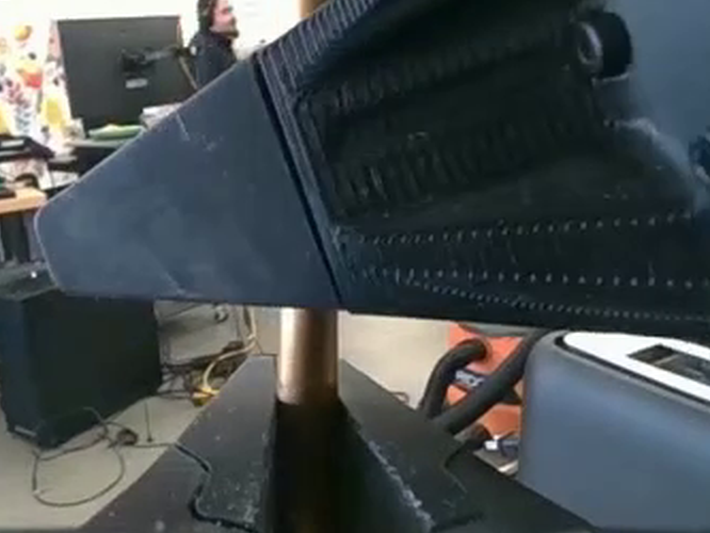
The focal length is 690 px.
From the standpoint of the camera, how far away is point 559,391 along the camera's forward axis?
0.47m

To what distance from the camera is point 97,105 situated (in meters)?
2.99

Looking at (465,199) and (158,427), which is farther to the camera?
(158,427)

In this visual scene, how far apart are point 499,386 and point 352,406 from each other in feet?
6.40

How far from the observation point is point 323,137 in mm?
71

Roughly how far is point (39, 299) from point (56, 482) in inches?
23.80

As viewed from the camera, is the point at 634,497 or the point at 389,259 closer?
the point at 389,259

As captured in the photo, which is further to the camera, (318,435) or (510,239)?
(318,435)

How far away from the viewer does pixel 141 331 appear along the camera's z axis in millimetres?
2624

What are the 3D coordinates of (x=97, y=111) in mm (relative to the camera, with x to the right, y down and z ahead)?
(-1173, -706, 3000)

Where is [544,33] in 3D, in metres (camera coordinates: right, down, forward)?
(0.017, -0.021, 0.067)

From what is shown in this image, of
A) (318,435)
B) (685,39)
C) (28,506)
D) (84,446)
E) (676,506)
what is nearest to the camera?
(685,39)

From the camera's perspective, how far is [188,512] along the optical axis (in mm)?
59

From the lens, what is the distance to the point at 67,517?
1.92m

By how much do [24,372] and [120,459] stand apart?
1.477 ft

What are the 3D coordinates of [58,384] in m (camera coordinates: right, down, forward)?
(-1.045, 0.421, 2.305)

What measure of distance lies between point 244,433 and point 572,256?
3.9cm

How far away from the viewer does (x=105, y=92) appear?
299.4 centimetres

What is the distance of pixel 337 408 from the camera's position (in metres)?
0.09

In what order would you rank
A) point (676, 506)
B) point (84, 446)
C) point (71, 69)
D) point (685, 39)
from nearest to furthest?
point (685, 39), point (676, 506), point (84, 446), point (71, 69)

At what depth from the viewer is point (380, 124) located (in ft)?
0.23

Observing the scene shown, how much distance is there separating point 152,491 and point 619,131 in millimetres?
53
